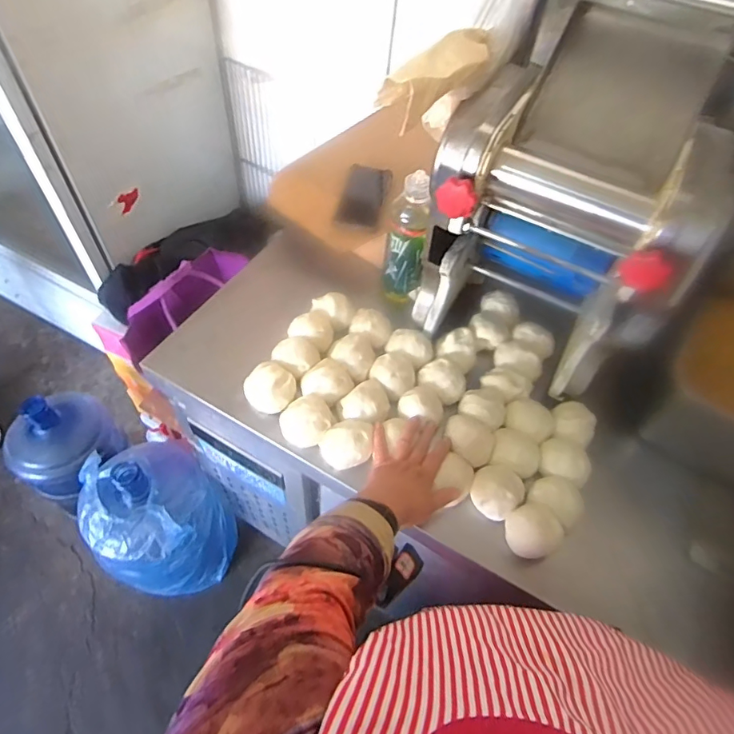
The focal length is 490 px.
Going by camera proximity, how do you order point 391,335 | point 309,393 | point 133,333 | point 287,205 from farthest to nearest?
point 133,333 > point 287,205 > point 391,335 > point 309,393

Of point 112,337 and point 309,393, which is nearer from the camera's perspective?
point 309,393

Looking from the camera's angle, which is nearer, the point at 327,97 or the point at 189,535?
the point at 189,535

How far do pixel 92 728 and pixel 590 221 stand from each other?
1494 mm

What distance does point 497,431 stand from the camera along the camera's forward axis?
2.296 feet

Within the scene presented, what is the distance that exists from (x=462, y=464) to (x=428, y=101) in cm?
44.1

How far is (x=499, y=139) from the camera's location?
1.801 feet

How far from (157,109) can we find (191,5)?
0.241m

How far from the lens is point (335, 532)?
45.0 centimetres

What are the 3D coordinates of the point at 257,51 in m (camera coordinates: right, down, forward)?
(-0.275, -0.795, 1.241)

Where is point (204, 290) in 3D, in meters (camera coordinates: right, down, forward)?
(-0.373, -0.175, 1.128)

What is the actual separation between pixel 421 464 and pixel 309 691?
0.412m

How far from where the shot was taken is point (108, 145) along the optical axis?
1.129m

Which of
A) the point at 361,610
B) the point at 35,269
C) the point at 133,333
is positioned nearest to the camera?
the point at 361,610

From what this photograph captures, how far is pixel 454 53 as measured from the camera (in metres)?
0.548

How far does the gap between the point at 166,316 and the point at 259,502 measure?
431mm

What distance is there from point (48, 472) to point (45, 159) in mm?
687

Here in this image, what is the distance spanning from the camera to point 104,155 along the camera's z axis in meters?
1.129

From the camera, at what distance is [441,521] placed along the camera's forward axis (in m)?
0.671

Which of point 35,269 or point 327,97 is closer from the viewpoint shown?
point 327,97

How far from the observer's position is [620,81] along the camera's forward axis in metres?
0.641

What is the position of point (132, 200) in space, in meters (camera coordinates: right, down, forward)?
(-0.587, -0.417, 1.231)

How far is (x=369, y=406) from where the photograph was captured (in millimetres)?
696
